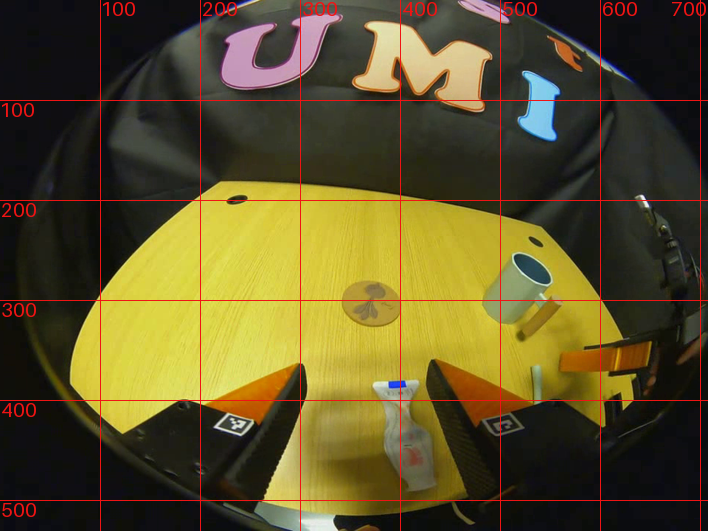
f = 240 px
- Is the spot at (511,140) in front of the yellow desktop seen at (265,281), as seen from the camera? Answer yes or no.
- no
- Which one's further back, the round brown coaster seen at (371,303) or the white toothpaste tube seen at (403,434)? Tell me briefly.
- I'd go with the round brown coaster.
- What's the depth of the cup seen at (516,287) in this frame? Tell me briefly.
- The camera is 25.8 cm from the cup seen at (516,287).
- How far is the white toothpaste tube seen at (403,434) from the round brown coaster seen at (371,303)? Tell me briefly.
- Around 19.3 cm.
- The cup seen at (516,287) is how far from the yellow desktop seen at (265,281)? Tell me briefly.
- Around 34.8 cm, point to point.
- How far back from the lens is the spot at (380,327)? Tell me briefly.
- 28.5 cm from the camera.
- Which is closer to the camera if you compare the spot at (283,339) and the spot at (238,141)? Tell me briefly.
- I'd say the spot at (283,339).
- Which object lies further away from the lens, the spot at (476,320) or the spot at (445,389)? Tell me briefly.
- Farther: the spot at (476,320)
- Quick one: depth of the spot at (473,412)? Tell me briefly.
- I'd say 7.4 cm.
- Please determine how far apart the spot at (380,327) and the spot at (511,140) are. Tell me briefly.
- I'd say 69.6 cm.
